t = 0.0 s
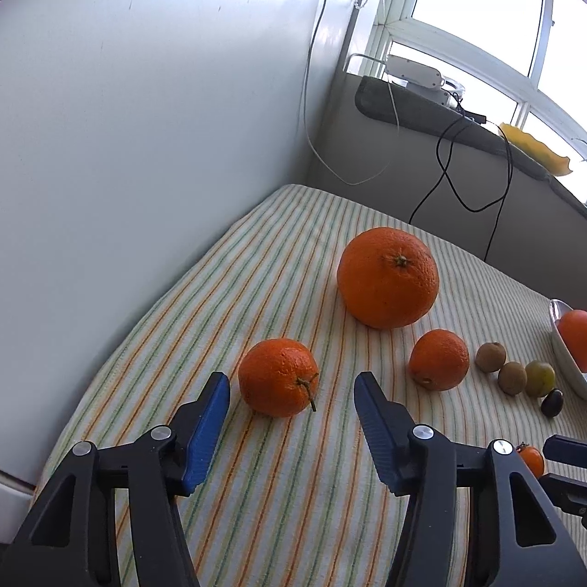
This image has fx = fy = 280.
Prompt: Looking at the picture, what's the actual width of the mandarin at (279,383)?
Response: 3.5cm

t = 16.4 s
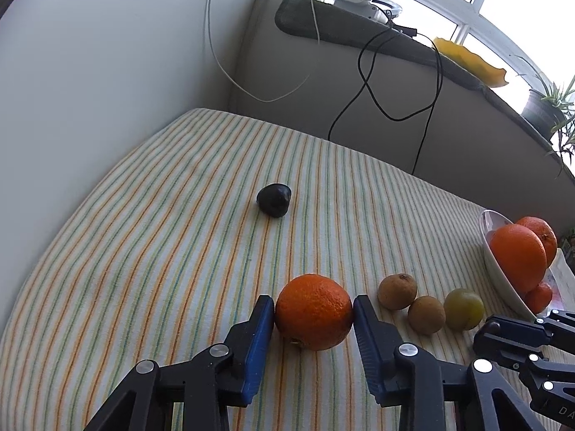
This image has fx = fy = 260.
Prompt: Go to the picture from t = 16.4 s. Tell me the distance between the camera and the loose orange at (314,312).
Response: 10.5cm

